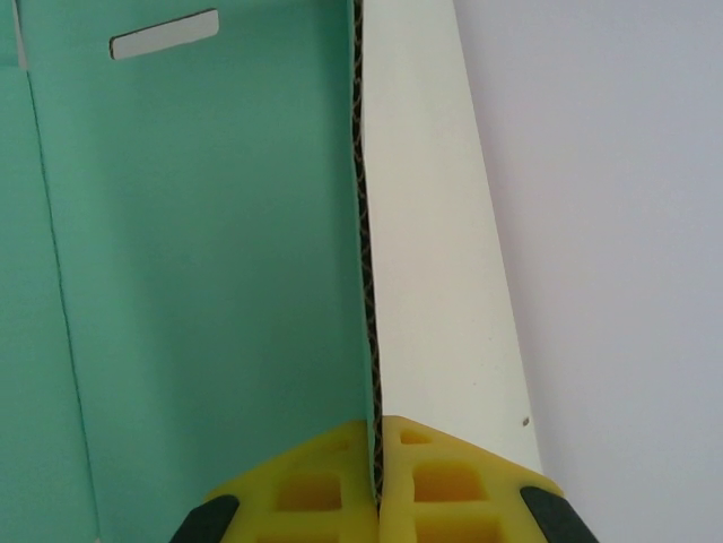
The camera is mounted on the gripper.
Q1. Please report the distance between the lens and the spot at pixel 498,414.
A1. ~39.2 cm

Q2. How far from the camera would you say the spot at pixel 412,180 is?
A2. ~33.5 cm

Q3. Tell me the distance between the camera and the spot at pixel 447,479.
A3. ~7.2 cm

